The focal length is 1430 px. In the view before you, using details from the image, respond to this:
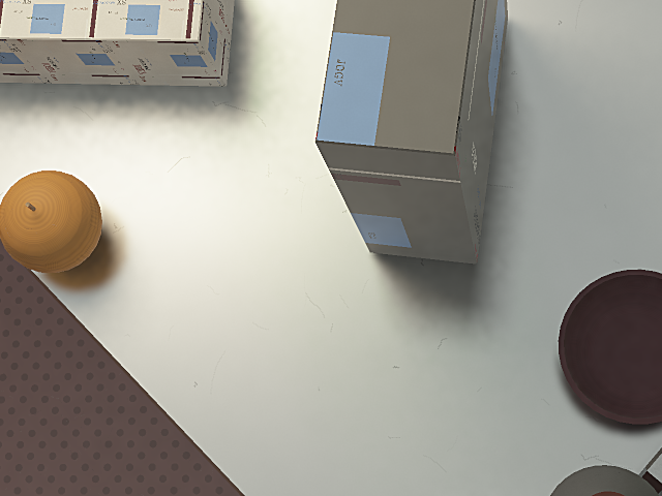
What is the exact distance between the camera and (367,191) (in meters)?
0.70

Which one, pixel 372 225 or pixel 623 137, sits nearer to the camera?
pixel 372 225

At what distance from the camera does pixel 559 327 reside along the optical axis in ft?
2.65

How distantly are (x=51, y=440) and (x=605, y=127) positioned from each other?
0.96 m

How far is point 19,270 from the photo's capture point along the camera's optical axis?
1.67 metres

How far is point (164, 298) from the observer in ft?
2.77

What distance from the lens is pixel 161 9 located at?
0.81 meters

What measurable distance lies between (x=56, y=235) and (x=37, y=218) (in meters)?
0.01

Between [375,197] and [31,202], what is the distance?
0.22 m

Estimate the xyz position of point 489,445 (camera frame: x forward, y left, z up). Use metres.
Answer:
(0.797, -0.089, -0.110)

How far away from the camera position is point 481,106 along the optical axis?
734 mm

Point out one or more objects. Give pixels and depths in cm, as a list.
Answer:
- bowl [637, 346]: 79.4 cm
- box [413, 120]: 62.9 cm

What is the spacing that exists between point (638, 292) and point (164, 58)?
302 millimetres

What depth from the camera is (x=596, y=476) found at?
68.9 centimetres

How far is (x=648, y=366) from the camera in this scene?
79.1 centimetres

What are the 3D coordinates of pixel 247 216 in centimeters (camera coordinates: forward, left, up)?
(85.0, 4.9, 1.9)
